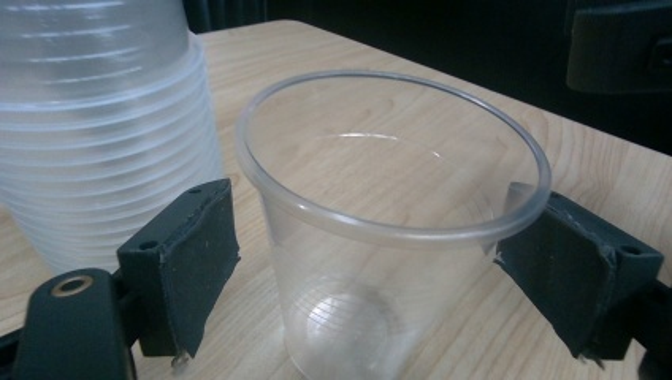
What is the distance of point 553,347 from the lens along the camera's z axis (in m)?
0.143

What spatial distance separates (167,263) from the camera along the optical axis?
6.7 centimetres

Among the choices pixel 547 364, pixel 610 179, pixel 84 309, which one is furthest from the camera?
pixel 610 179

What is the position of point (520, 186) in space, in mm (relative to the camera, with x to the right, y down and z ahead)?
(43, -1, 79)

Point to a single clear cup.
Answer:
[389,238]

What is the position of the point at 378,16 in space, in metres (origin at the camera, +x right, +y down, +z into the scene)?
(0.162, -0.646, 1.275)

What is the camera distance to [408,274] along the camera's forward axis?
0.208ft

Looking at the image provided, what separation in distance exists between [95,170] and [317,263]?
0.069 m

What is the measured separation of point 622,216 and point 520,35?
37.44 inches

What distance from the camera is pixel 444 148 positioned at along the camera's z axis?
10.5cm

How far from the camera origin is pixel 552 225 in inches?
3.01

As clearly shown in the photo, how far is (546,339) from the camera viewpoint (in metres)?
0.145

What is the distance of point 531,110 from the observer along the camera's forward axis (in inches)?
12.86

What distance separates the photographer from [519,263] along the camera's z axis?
0.088 meters

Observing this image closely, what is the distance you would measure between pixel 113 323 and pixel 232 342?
0.086 meters

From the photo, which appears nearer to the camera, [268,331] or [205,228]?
[205,228]

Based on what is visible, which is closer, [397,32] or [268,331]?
[268,331]
